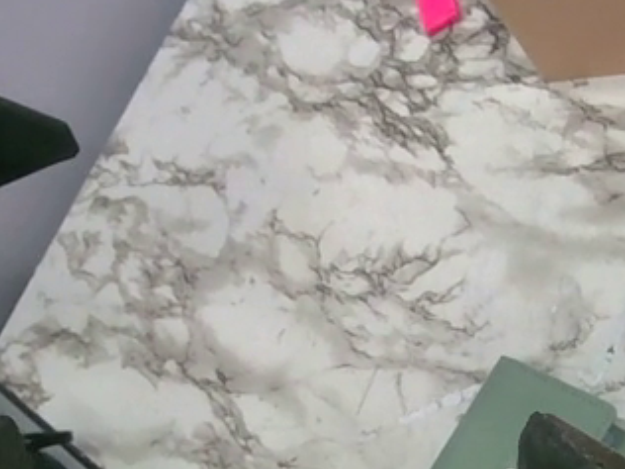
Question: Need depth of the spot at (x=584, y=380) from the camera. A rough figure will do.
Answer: Depth: 0.42 m.

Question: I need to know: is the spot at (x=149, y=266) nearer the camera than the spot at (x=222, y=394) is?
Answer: nope

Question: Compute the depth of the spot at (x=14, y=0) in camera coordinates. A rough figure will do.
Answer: 0.75 m, roughly.

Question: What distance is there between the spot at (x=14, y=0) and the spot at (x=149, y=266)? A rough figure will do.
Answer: 0.27 m

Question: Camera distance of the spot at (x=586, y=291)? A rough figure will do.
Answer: 0.44 m.

